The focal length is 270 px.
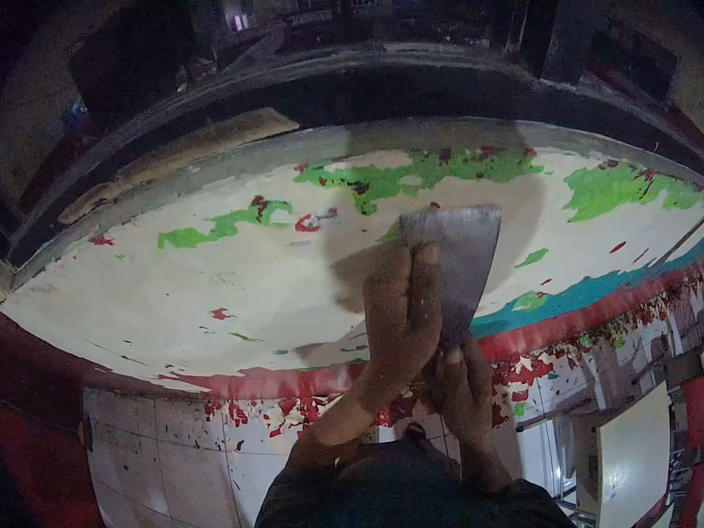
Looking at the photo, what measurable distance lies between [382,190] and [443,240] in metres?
0.057

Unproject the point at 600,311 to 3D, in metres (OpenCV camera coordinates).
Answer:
(1.606, 0.295, 1.192)

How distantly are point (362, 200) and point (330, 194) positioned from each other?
2.1 centimetres

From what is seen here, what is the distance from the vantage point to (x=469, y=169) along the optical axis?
0.143m

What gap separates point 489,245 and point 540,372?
58.41 inches

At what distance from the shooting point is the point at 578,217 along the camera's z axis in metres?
0.193

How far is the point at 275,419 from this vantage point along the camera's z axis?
1188 millimetres

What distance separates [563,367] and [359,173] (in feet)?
5.572

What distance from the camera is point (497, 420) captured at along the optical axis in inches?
42.50

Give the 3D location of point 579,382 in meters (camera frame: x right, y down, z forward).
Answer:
(1.338, 0.695, 1.067)

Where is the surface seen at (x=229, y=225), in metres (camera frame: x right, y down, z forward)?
(-0.079, -0.025, 0.160)

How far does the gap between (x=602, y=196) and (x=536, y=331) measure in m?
1.421

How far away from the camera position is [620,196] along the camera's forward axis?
16.3cm

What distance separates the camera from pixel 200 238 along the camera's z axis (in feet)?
0.546

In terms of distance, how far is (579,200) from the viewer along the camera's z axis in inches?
6.67

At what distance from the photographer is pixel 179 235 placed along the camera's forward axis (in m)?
0.159

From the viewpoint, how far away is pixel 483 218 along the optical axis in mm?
172

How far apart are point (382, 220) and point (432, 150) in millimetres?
60
